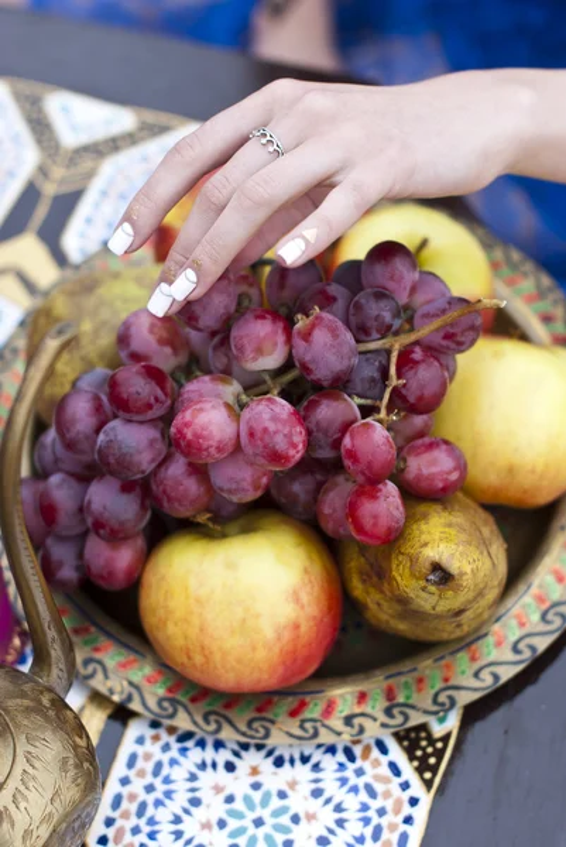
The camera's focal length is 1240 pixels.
> What does the single red grape seen at (323, 350) measure across?
2.3 cm
> What's the distance to the pear seen at (429, 572) from the camera position?
44.9 cm
> What is the longest dimension of the bunch of red grapes?
18.8 cm
> Tell me how wide the yellow apple seen at (243, 603) is.
7.8 cm
> The yellow apple seen at (243, 603) — depth?
47.3 cm
> Looking at the bunch of red grapes, how wide is it?
10.6 cm
> check: width of the pear seen at (429, 572) < 3 cm? (Y/N)
N
